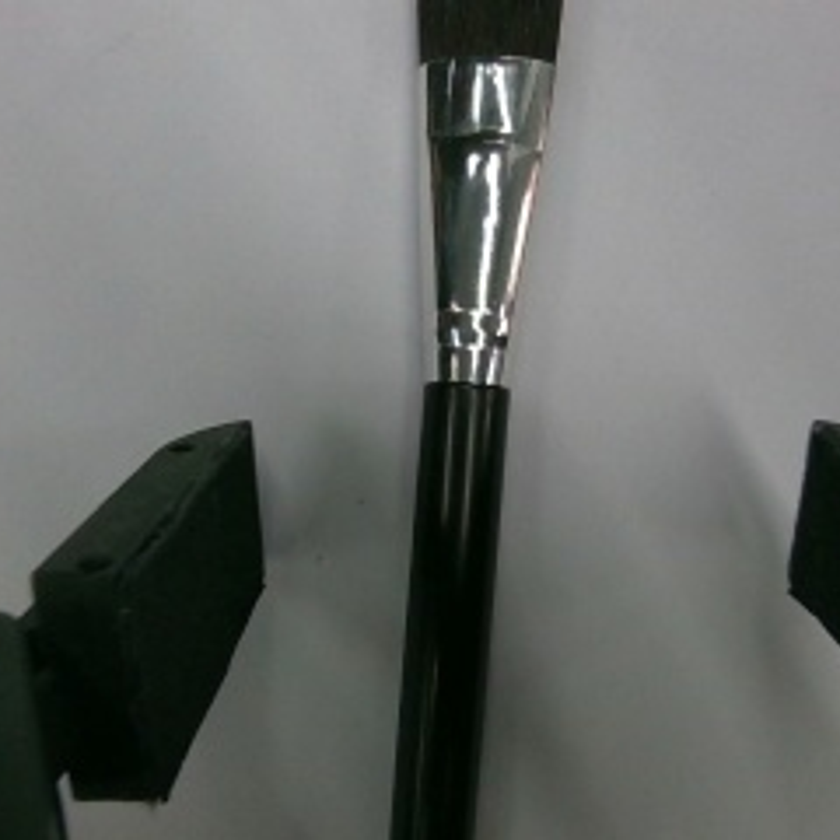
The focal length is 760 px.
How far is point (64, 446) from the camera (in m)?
0.106
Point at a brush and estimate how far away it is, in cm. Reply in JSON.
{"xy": [491, 40], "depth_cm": 10.4}
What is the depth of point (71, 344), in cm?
10.6
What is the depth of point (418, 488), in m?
0.104
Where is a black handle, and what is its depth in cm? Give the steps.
Pixel: (463, 418)
Opposite edges: (410, 610), (487, 616)
Size in pixels = sqrt((487 - 410)^2 + (616 - 610)^2) = 77 px
Actual size ≈ 1.0 cm
Distance from the camera = focal length * actual size / size in pixels = 760 * 1.0 / 77 = 9.9 cm
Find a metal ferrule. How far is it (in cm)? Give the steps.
Pixel: (484, 106)
Opposite edges: (486, 61), (486, 383)
Size in pixels = 383 - 61 = 322 px
Actual size ≈ 4.4 cm
Distance from the camera = focal length * actual size / size in pixels = 760 * 4.4 / 322 = 10.4 cm
